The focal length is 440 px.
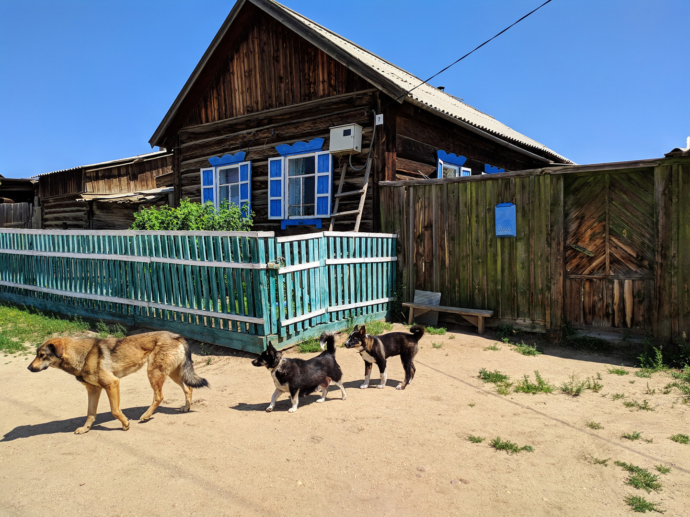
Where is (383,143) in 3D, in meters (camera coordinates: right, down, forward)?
(0.84, -2.50, 9.59)

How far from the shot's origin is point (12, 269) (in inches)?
428

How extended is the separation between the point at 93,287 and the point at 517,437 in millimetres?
8241

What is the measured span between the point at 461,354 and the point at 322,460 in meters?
3.61

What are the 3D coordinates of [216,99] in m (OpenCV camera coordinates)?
(-3.71, -4.58, 12.69)

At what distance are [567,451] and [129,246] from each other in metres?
7.47

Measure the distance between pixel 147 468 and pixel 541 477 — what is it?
2941 millimetres

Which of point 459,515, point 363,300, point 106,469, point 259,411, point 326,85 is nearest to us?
point 459,515

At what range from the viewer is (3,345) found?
7.25 metres

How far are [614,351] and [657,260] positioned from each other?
1.44 metres

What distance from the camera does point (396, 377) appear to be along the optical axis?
5590 millimetres

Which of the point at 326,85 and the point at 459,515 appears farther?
the point at 326,85

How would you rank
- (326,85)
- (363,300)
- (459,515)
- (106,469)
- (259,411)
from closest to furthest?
(459,515) < (106,469) < (259,411) < (363,300) < (326,85)

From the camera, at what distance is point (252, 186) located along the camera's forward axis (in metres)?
12.0

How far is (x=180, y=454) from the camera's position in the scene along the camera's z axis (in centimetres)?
359

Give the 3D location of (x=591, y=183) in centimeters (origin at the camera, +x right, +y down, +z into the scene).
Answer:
(380, -116, 678)

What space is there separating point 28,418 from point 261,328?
108 inches

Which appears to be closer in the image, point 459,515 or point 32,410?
point 459,515

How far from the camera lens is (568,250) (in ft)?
23.0

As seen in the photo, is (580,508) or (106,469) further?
(106,469)

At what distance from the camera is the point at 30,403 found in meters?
4.96

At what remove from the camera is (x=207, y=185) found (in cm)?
1292

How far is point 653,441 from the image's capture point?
12.1ft
